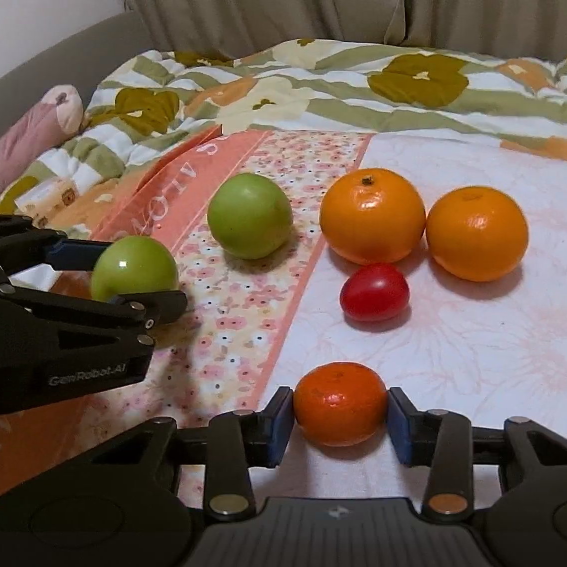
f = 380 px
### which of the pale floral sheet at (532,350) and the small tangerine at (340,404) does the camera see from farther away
the pale floral sheet

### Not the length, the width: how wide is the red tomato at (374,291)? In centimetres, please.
3.6 centimetres

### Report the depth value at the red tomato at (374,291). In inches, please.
7.4 inches

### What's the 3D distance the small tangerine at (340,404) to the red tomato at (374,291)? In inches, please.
2.9 inches

